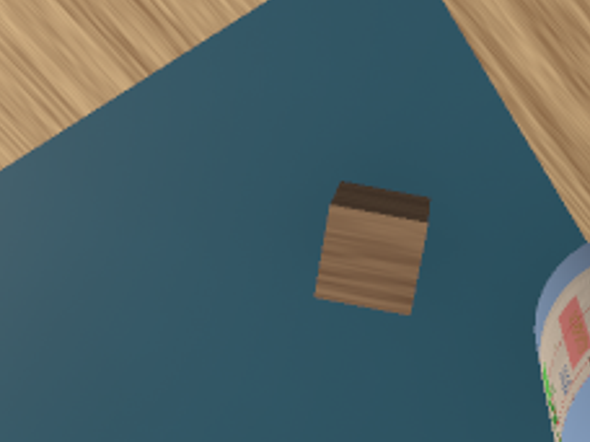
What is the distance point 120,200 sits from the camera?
0.240 meters

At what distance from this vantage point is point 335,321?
241 mm

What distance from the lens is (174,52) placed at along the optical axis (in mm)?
229

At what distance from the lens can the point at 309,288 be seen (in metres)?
0.239

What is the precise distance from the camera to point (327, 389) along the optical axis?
246 millimetres

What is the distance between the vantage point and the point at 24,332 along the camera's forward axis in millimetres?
253

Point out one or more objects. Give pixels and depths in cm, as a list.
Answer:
- block (373, 246): 21.2 cm

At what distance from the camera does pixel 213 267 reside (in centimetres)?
24.1
